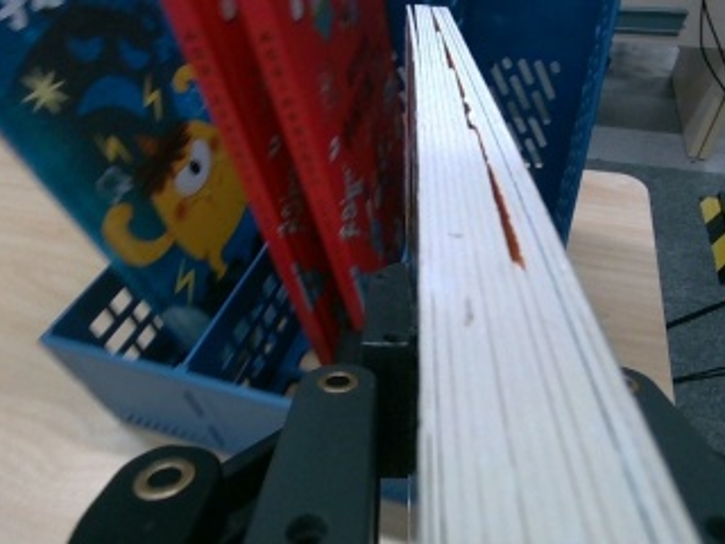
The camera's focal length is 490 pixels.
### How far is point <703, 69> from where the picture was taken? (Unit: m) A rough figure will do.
Approx. 1.40m.

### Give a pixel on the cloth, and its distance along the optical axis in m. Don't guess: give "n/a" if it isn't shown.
n/a

